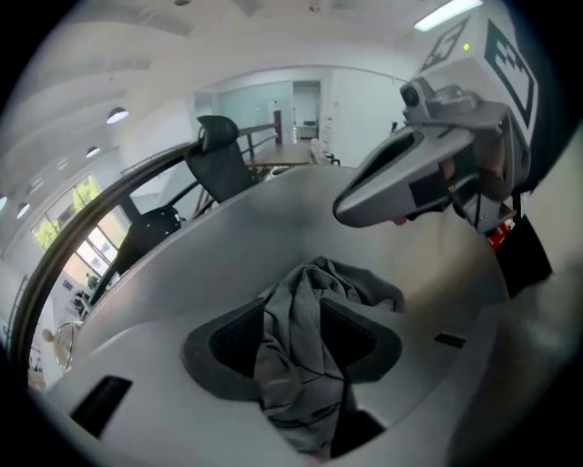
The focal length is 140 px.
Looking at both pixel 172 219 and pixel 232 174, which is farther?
pixel 232 174

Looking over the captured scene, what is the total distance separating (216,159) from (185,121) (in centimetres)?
396.9

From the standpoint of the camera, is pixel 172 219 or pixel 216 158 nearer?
pixel 172 219

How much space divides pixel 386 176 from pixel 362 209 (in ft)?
0.087

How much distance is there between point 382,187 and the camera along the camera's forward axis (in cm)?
7.3

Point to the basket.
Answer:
[218,252]

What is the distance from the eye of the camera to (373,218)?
8.6 cm

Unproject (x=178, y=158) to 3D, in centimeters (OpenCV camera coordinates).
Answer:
(-59.5, -37.1, 53.7)

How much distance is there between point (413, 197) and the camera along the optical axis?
0.065 metres

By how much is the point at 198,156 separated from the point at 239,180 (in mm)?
295

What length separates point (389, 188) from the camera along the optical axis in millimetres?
69

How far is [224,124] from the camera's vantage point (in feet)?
1.795

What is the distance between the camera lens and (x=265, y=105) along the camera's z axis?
11.198ft

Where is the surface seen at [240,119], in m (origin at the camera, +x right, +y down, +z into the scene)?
(-1.754, -3.716, 3.693)

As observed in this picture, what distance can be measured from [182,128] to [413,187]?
476.3 cm

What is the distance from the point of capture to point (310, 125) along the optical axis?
18.282ft

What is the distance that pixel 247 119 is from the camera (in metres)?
3.709

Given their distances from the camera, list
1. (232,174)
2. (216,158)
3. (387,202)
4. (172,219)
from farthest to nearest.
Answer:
(232,174), (216,158), (172,219), (387,202)
